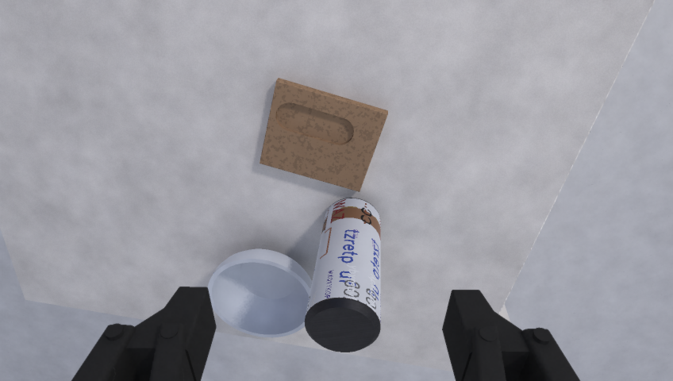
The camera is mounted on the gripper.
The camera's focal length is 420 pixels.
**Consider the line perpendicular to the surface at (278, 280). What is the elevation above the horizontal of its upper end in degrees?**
90 deg.

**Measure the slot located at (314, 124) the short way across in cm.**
2.5 cm.

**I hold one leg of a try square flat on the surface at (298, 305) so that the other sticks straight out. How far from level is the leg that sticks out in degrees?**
41 deg.

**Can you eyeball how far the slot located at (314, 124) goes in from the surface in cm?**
0.4 cm.

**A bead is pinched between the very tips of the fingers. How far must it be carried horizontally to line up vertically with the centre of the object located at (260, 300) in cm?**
22.3 cm.

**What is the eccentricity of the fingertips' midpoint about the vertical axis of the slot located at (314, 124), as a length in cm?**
4.6 cm.

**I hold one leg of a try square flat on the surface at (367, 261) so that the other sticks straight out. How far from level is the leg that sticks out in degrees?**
0 deg.

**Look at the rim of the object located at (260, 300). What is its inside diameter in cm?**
9.8 cm.

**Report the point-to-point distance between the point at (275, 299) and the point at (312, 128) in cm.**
20.6 cm.

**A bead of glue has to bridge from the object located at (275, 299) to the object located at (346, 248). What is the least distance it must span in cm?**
3.6 cm.

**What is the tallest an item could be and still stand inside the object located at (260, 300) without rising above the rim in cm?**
3.2 cm.

